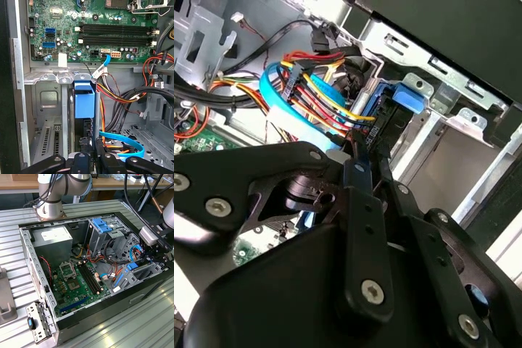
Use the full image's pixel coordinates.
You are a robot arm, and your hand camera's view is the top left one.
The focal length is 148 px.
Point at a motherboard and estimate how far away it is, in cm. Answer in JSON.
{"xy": [92, 30], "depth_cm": 27.9}
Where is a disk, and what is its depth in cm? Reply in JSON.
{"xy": [84, 101], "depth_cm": 16.0}
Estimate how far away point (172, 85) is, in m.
0.262
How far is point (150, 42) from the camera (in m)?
0.286
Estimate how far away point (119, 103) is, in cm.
27.8
